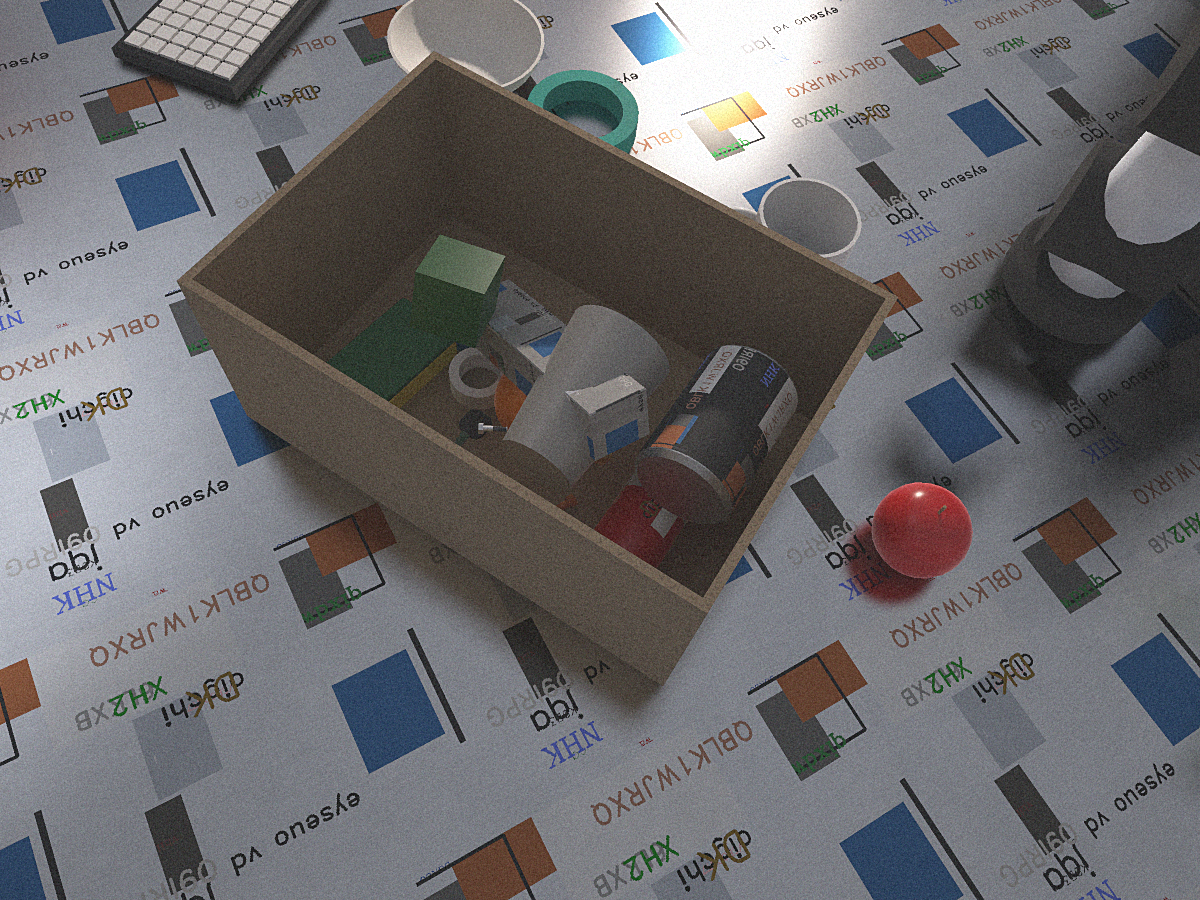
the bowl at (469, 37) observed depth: 92.7 cm
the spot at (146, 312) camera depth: 75.7 cm
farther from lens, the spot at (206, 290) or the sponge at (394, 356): the sponge at (394, 356)
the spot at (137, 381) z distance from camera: 72.8 cm
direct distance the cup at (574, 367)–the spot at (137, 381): 37.2 cm
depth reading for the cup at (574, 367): 59.3 cm
